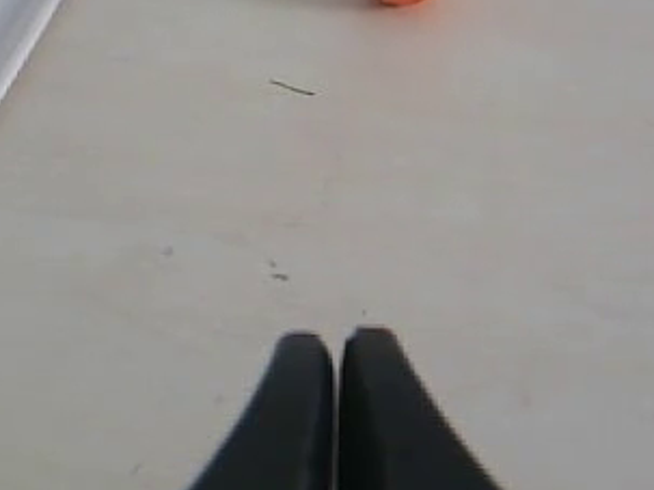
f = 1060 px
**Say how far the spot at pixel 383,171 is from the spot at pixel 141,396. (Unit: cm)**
roughly 14.0 centimeters

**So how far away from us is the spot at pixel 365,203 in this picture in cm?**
roughly 40.8 centimeters

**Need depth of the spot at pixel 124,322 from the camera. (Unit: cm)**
roughly 36.1 centimeters

